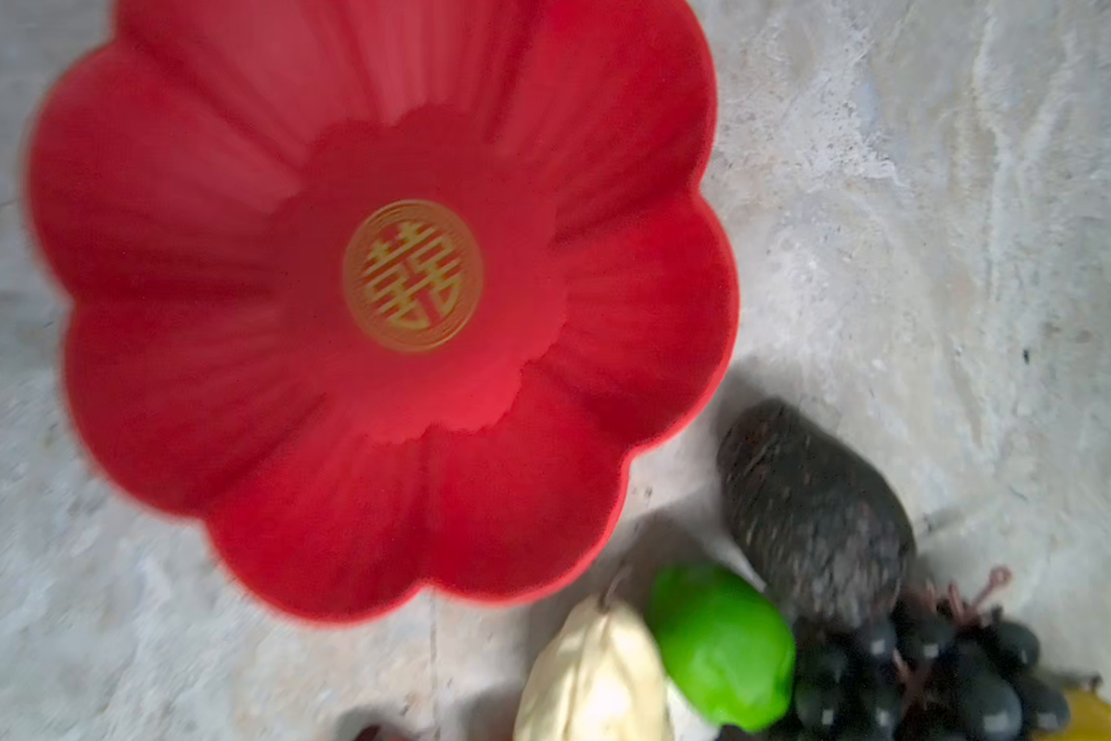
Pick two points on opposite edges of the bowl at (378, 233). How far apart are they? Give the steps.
Real size ≈ 24.1 cm
Edge pixels: (58, 281), (735, 281)
Size in the image = 735 - 58 = 677 px
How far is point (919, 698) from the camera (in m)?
0.203
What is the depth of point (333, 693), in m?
0.257
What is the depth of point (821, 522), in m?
0.184
